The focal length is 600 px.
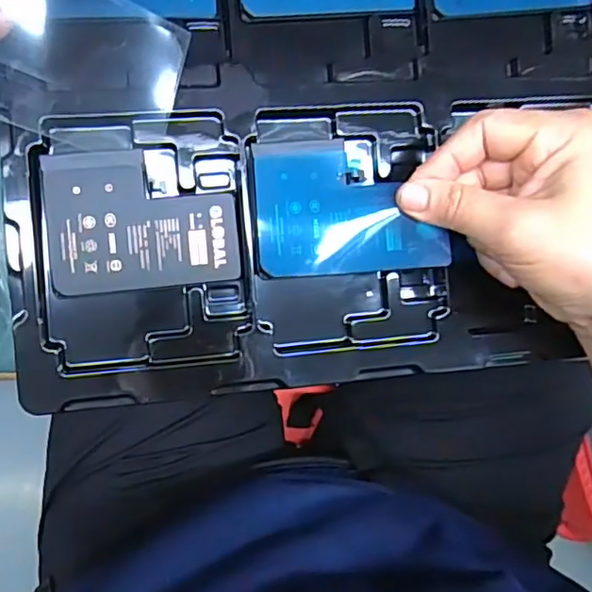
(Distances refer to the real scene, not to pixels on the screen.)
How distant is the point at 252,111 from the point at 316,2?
6.7cm

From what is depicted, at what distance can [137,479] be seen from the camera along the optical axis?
1.455 feet

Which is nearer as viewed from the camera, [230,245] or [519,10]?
[230,245]

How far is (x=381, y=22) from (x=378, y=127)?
5.4 cm

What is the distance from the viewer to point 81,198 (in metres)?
0.272

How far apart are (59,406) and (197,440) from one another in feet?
0.705

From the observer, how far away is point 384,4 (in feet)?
0.990

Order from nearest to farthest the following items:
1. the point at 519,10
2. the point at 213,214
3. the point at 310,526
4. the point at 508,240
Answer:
the point at 508,240
the point at 213,214
the point at 519,10
the point at 310,526

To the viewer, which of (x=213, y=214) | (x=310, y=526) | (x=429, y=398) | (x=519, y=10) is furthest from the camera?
(x=429, y=398)

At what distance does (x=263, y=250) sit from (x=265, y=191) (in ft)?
0.094

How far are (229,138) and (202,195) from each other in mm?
31

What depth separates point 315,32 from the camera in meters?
0.295

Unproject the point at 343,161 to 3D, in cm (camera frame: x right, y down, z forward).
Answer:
(2.3, -6.8, 30.2)

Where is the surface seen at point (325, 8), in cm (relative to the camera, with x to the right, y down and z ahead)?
(1.4, -14.5, 29.5)

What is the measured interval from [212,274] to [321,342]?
0.066 m

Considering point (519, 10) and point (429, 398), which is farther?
point (429, 398)

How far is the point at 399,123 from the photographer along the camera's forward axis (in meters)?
0.306

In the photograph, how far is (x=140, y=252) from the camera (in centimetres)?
27.9

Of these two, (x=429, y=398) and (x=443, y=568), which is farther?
(x=429, y=398)

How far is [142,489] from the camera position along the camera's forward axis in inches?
17.23

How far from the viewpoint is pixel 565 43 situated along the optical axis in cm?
32.3

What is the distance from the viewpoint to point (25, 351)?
26.5 cm

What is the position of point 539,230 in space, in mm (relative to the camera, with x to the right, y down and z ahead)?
(97, -27, 251)
